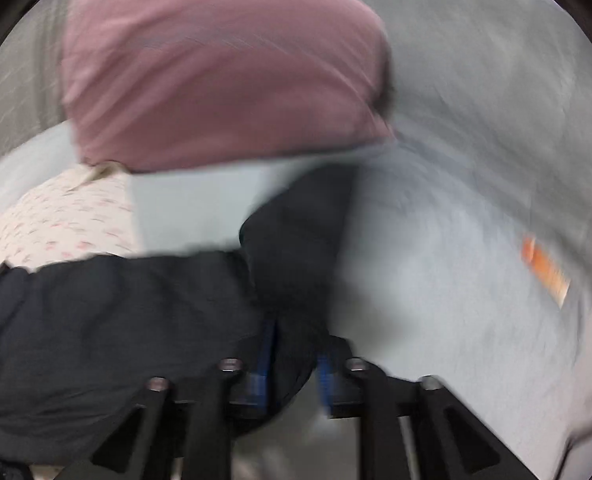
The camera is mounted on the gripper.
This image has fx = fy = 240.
I need the actual distance from the spot at pixel (433, 205) to the spot at pixel (399, 328), not the on-screen one. In m, please. Leave out the unit.
0.197
Need depth of the spot at pixel (396, 364) from the camera. In m, please. Leave out the unit.
0.154
Which is at less depth: the spot at pixel (433, 205) or the spot at pixel (137, 334)?
spot at pixel (137, 334)
